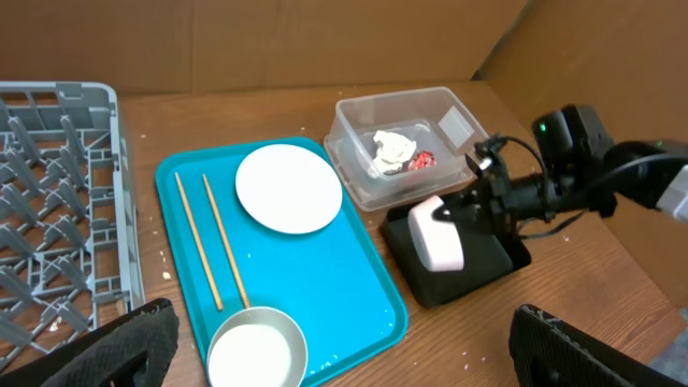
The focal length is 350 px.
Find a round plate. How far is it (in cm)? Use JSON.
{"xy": [287, 182], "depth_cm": 62.8}
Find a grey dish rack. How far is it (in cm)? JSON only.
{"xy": [70, 263], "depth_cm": 37.8}
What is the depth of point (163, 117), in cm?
62.8
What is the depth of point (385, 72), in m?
0.875
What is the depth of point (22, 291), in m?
0.389
